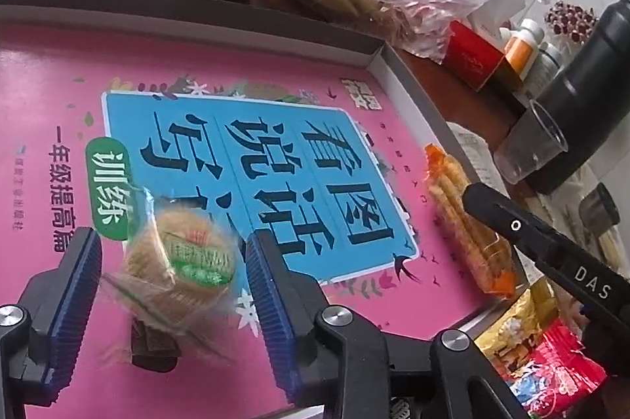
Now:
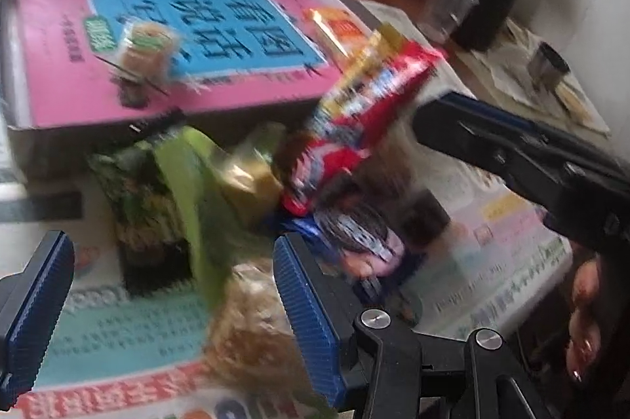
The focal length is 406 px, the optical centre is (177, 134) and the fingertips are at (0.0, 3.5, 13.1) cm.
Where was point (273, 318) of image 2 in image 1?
out of view
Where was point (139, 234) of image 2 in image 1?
out of view
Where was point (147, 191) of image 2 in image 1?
out of view
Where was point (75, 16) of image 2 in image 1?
[75, 134]
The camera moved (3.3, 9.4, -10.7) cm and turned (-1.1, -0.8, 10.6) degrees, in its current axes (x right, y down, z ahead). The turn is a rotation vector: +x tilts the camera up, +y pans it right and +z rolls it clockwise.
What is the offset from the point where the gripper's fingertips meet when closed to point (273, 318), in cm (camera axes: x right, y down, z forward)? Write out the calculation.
Same point in image 1: out of view, so can't triangulate
Depth ≈ 14.6 cm
Right of the camera ≈ 3.8 cm
Down from the camera ≈ 7.3 cm
From the fingertips = (right, down, depth) − fingertips = (3.8, 7.3, 14.6) − (0.0, 3.5, 13.1) = (3.8, 3.8, 1.5) cm
If I closed now, would that point be between the fingertips? no
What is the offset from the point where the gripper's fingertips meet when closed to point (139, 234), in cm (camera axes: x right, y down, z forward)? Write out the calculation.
Same point in image 1: out of view, so can't triangulate
Depth ≈ 16.9 cm
Right of the camera = (x − centre x) × depth ÷ focal length = (139 − 177) × 16.9 ÷ 406 = -1.6 cm
Down from the camera = (y − centre y) × depth ÷ focal length = (234 − 134) × 16.9 ÷ 406 = 4.2 cm
From the fingertips = (right, down, depth) − fingertips = (-1.6, 4.2, 16.9) − (0.0, 3.5, 13.1) = (-1.6, 0.7, 3.8) cm
If I closed now, would that point be between the fingertips? no
